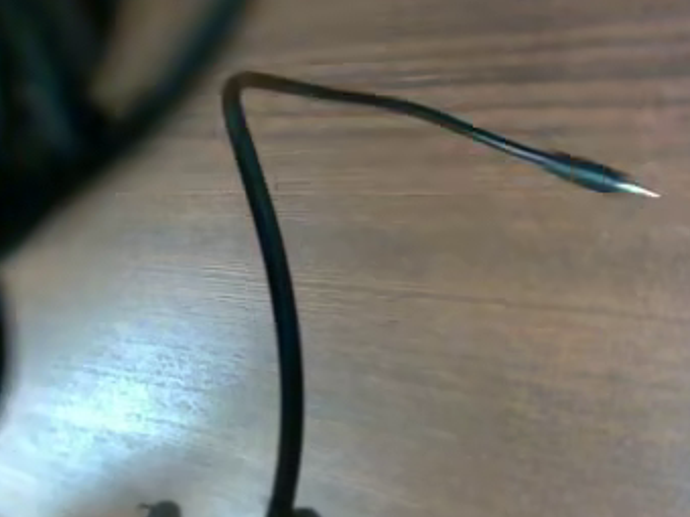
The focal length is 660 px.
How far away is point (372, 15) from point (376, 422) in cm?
18.3

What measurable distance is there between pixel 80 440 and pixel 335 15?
0.312 metres

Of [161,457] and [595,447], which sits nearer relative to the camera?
[595,447]

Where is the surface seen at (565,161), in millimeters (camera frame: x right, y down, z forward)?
(80, -36, 264)

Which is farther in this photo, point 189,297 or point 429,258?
point 189,297

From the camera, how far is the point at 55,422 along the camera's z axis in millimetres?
424

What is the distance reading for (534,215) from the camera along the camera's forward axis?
27.1 cm

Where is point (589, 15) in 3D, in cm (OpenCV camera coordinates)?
(8.4, -8.5, 25.1)

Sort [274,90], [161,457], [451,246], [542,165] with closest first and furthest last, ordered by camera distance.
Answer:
[542,165], [451,246], [274,90], [161,457]

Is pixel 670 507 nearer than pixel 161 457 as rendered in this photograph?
Yes

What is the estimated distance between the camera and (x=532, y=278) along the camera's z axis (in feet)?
0.906

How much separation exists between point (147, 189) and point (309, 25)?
125 millimetres

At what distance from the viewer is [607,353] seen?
0.270 metres

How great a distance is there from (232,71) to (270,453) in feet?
0.648

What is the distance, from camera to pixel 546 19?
10.11 inches

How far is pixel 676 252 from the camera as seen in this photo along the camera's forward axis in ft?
0.835

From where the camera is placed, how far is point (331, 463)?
334 millimetres

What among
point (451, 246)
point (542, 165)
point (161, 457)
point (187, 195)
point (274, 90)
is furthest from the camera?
point (161, 457)

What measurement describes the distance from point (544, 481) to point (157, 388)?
21.4 centimetres

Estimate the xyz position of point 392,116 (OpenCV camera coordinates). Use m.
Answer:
(0.019, -0.059, 0.287)

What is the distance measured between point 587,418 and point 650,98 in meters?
0.123

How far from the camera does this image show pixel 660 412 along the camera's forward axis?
0.874 ft

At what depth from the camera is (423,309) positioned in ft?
0.977
